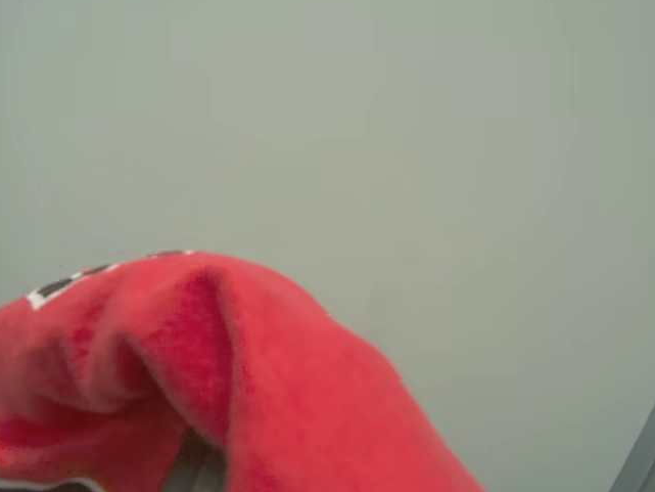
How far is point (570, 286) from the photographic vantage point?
1.890 ft

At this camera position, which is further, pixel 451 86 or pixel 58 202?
pixel 58 202

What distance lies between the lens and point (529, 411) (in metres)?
0.61

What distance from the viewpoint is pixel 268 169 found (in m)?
0.58

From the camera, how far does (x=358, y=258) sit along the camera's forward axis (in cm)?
59.7

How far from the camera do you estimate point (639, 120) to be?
52.6 cm

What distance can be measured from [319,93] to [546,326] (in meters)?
0.36

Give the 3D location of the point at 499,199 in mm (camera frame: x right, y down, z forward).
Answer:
(178, -47, 561)

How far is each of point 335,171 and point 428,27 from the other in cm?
16.5

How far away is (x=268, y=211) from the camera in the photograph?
23.42 inches

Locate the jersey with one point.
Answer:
(265,453)

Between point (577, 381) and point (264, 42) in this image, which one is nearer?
point (264, 42)

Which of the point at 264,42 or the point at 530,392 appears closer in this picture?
the point at 264,42

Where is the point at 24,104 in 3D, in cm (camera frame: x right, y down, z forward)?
(-38.0, -18.0, 59.4)

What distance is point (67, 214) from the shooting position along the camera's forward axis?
24.78 inches

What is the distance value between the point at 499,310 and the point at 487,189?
0.14 metres

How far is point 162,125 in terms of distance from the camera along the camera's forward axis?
580 millimetres

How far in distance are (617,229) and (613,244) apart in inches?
0.64
